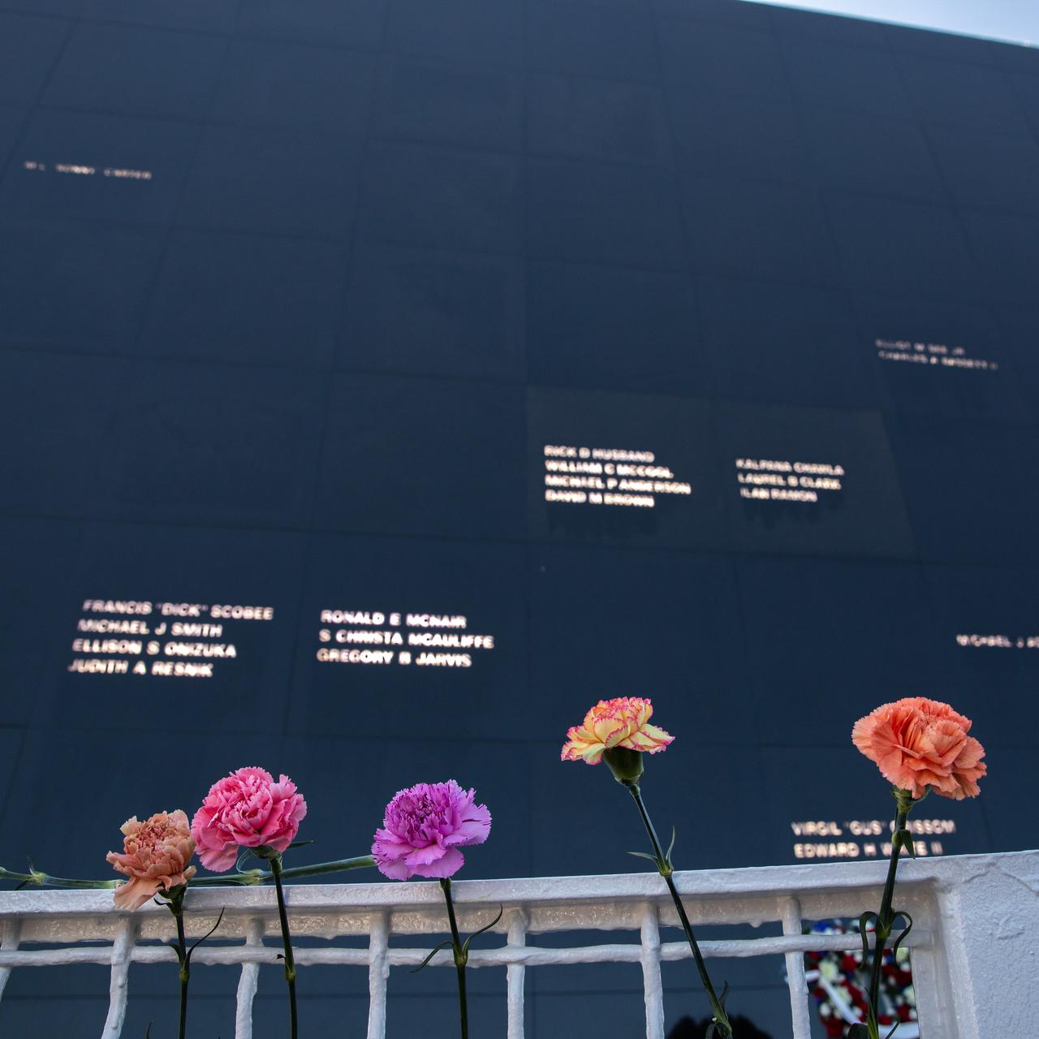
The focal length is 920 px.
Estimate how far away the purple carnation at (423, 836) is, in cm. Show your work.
Endpoints: (375, 833), (489, 833)
Actual size ~ 7.5 cm
Size in pixels = 489 - 375 = 114 px
Distance from the camera = focal length * actual size / size in pixels = 920 * 7.5 / 114 = 60.5 cm
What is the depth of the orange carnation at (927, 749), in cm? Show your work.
Endpoints: (854, 744), (982, 745)
Actual size ~ 8.2 cm
Size in pixels = sqrt((982 - 854)**2 + (745 - 744)**2) = 128 px
Distance from the camera = focal length * actual size / size in pixels = 920 * 8.2 / 128 = 58.9 cm
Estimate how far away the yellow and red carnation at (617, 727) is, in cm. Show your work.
Endpoints: (561, 757), (673, 736)
Actual size ~ 7.7 cm
Size in pixels = sqrt((673 - 561)**2 + (757 - 736)**2) = 114 px
Distance from the camera = focal length * actual size / size in pixels = 920 * 7.7 / 114 = 62.1 cm
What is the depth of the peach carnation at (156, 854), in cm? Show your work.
Endpoints: (132, 816), (132, 911)
Actual size ~ 6.3 cm
Size in pixels = 911 - 816 = 95 px
Distance from the camera = focal length * actual size / size in pixels = 920 * 6.3 / 95 = 61.0 cm
